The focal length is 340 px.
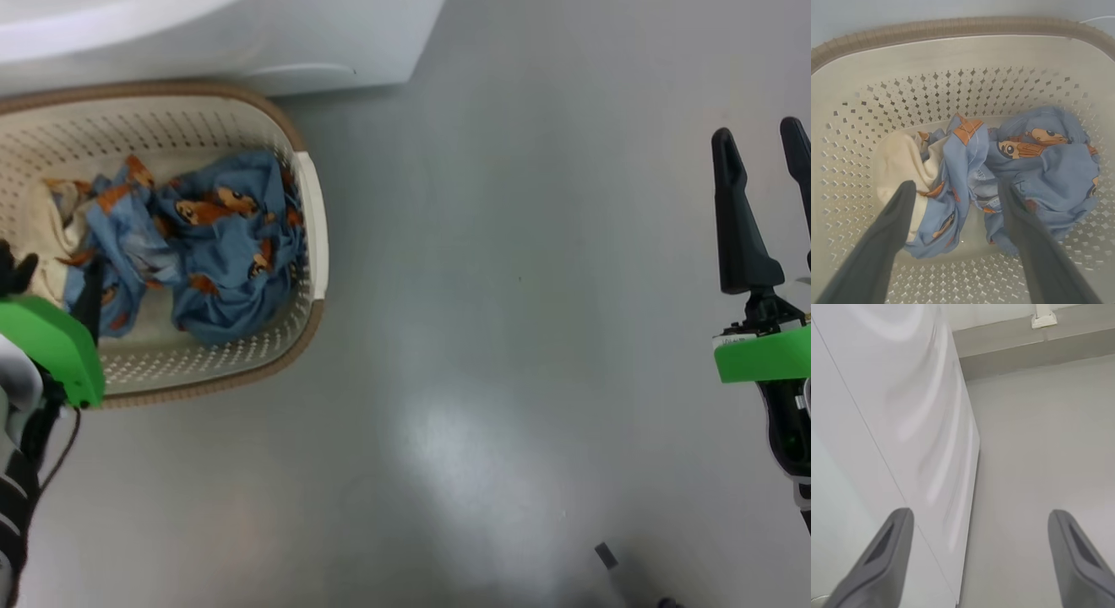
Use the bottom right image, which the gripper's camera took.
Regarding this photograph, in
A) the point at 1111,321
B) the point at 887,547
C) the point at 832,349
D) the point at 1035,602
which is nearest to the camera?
the point at 887,547

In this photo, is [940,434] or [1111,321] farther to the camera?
[1111,321]

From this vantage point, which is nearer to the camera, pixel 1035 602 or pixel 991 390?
pixel 1035 602

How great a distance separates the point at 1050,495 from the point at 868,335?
409 millimetres

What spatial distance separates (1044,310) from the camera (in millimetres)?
1036

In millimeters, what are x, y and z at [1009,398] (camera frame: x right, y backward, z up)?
(119, -910, 147)

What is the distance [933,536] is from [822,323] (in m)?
0.248

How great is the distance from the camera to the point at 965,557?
1.773 ft

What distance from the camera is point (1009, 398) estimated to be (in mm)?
910

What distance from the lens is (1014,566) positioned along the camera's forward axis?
502mm

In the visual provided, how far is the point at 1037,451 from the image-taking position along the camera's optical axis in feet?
2.318

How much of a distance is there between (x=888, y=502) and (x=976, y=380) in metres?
0.786

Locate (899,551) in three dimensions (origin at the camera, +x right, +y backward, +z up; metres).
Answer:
(-0.017, -0.088, -0.025)

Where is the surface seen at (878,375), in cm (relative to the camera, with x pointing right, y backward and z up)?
(-7.8, -32.4, 7.3)

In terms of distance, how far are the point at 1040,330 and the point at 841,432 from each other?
2.974 feet

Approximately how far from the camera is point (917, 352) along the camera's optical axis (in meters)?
0.440

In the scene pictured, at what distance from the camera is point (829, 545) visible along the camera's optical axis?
31.3 cm

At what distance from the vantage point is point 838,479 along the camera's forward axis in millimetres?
257

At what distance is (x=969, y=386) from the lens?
102.3 centimetres

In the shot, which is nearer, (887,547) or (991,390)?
(887,547)

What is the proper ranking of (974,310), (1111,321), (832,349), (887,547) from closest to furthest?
(887,547) → (832,349) → (1111,321) → (974,310)

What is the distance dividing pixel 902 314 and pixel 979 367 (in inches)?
25.67

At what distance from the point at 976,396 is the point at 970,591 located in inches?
23.47
